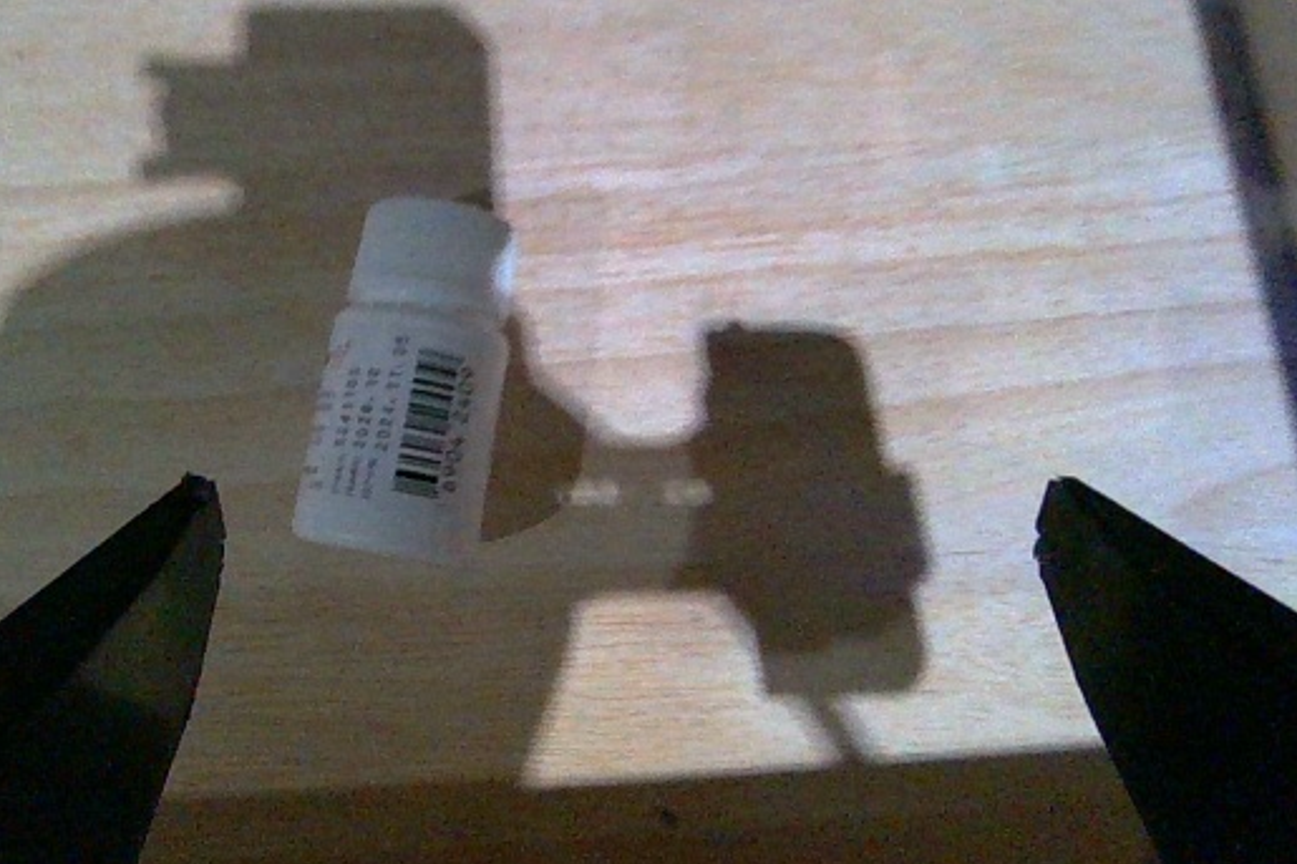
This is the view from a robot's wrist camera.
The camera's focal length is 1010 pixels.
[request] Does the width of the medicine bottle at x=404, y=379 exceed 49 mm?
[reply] no
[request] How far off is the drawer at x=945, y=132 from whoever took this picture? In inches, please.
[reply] That's 7.8 in.
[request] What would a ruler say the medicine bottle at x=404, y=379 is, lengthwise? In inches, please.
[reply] Around 2.2 in long.
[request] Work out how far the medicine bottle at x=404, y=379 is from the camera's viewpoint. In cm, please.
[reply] It's about 15.3 cm away.
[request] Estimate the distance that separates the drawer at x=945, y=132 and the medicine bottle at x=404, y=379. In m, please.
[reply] I'd say 0.119 m.
